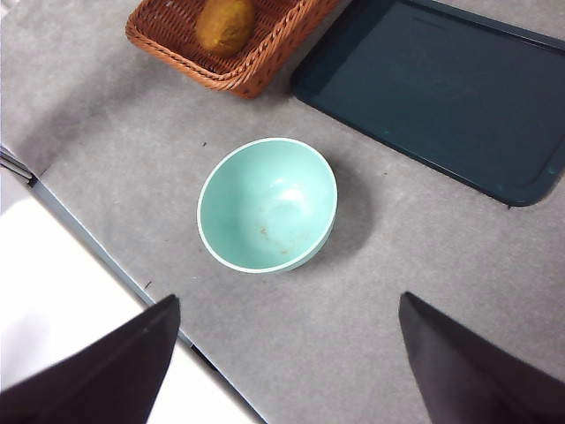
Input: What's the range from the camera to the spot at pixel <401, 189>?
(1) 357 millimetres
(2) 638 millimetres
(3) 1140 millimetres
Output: (1) 357 millimetres
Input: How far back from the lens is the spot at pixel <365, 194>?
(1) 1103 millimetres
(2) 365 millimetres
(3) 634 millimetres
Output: (2) 365 millimetres
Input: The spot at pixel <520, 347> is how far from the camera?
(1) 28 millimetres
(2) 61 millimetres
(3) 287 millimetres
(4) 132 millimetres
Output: (3) 287 millimetres
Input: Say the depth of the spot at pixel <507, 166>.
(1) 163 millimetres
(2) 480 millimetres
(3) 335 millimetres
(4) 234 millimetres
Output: (3) 335 millimetres
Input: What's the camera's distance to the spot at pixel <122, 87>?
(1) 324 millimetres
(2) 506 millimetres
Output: (2) 506 millimetres
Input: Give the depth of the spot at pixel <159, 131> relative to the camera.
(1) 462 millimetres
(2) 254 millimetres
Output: (1) 462 millimetres
